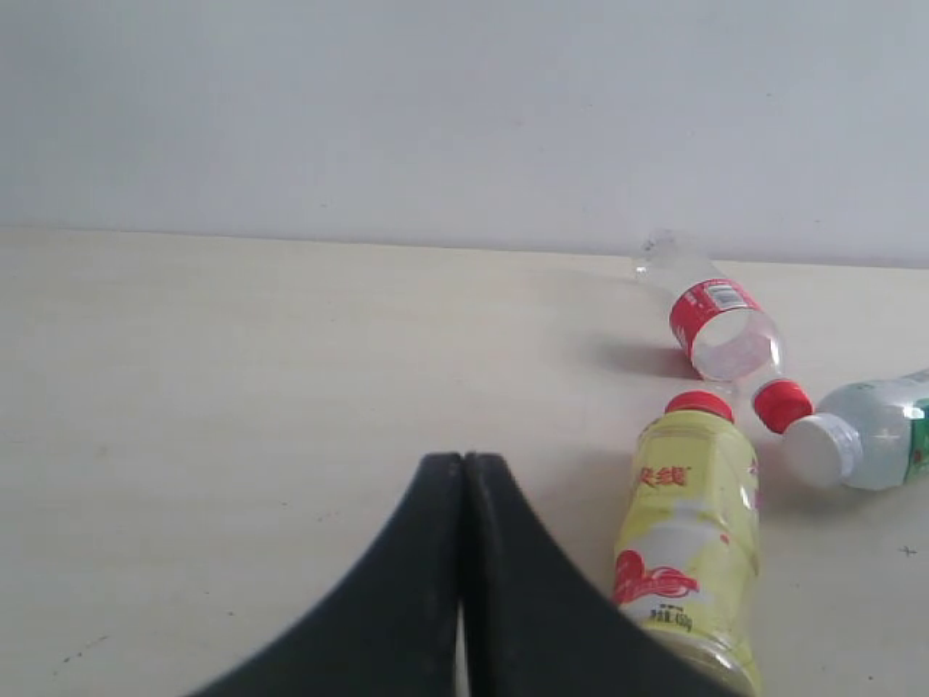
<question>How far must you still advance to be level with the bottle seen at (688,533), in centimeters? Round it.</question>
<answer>16</answer>
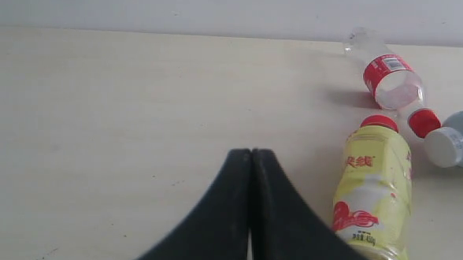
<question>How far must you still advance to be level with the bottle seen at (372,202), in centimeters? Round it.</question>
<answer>15</answer>
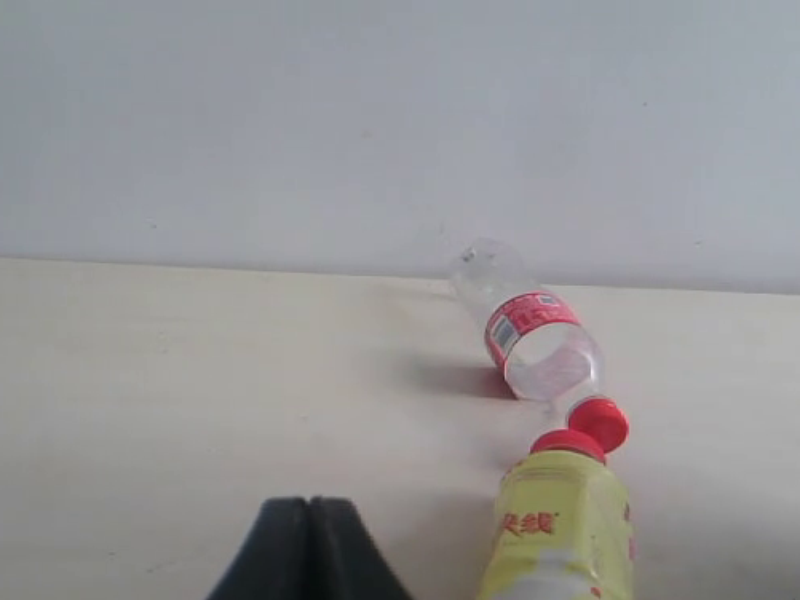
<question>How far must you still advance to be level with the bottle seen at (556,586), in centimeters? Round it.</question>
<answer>16</answer>
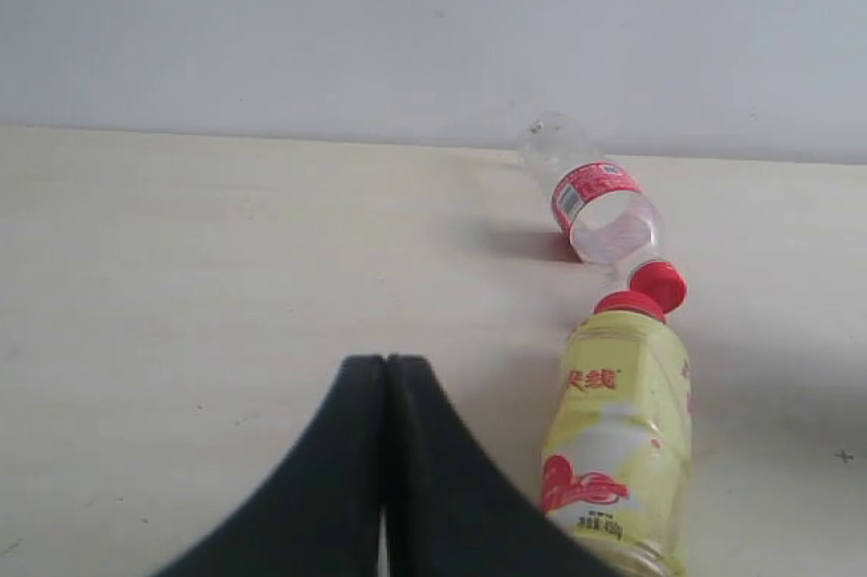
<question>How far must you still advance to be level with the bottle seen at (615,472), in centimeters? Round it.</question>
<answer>14</answer>
